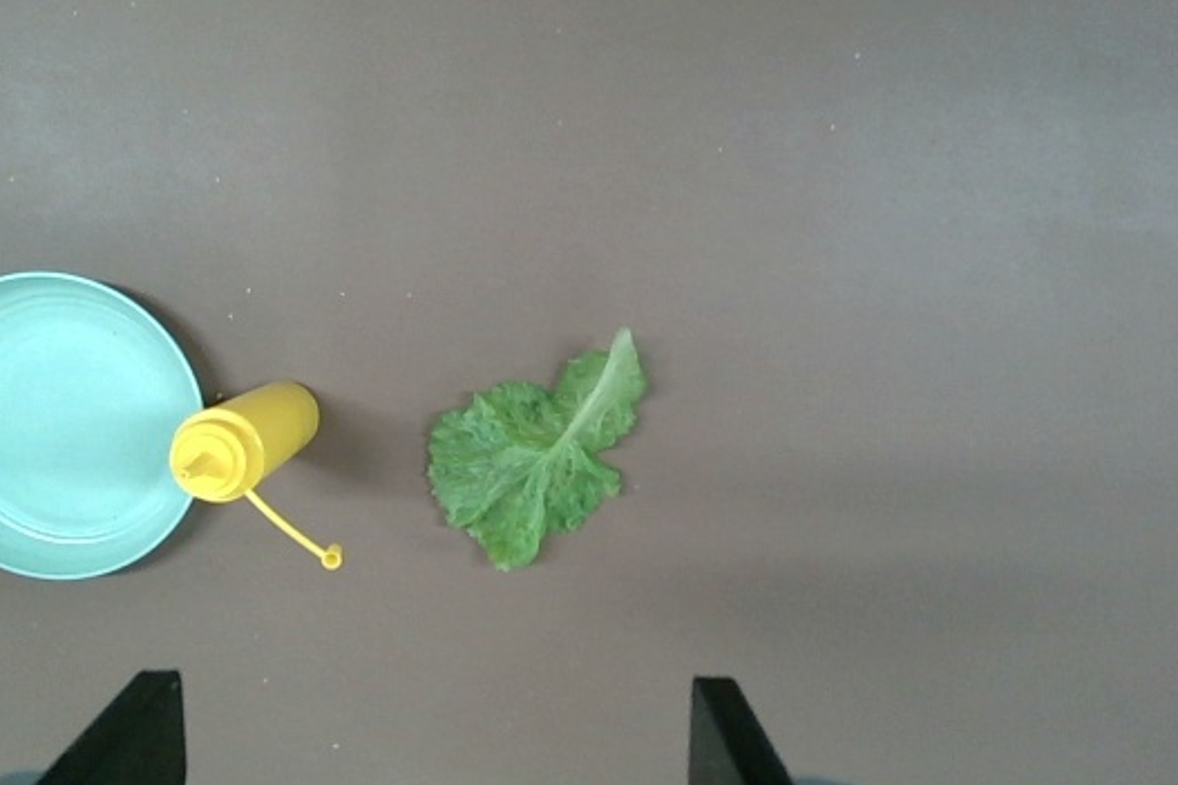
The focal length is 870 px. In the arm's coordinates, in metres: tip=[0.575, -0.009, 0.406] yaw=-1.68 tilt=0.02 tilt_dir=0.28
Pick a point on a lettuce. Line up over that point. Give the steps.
Lettuce: pixel (539, 455)
Spot straight below the gripper: (484, 415)
Offset right in the picture ≈ 0.035 m
Offset up in the picture ≈ -0.025 m
Picture right, in the arm's axes = (cos(yaw), sin(yaw)) = (cos(-1.68), sin(-1.68)) = (-0.109, -0.994)
Picture up, in the arm's axes = (-sin(yaw), cos(yaw)) = (0.994, -0.109)
Move = offset right × picture right + offset up × picture up = 0.035 × (-0.109, -0.994) + (-0.025) × (0.994, -0.109) = (-0.029, -0.032) m
New position = tip + move = (0.575, -0.009) + (-0.029, -0.032) = (0.546, -0.041) m
Distance to move = √((-0.029)² + (-0.032)²) = 0.043 m
Lined up to begin with (within 0.02 m)? 0.043 ≥ 0.02, so no
